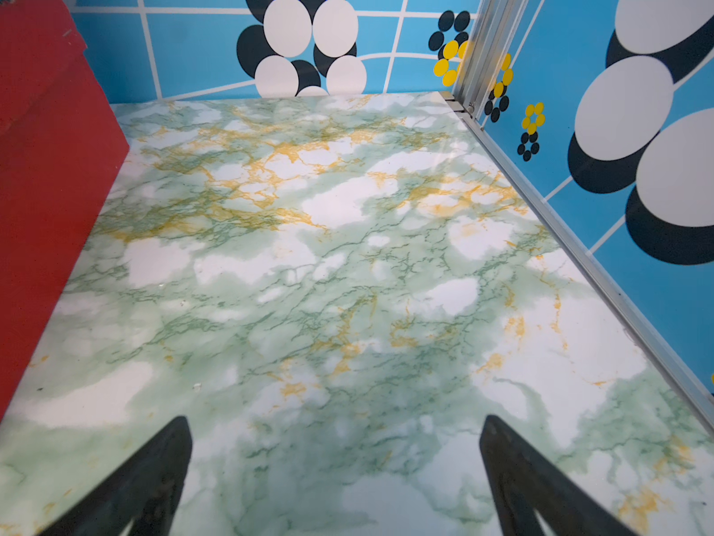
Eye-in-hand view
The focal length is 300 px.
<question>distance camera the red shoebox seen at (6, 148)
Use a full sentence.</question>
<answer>From the lens, the red shoebox is about 6.1 inches away.</answer>
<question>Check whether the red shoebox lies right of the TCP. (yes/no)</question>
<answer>No</answer>
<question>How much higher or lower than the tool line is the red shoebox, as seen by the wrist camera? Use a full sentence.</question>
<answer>Aligning the fingers with the red shoebox, as seen in the wrist camera, takes a vertical move of 2.7 inches up.</answer>
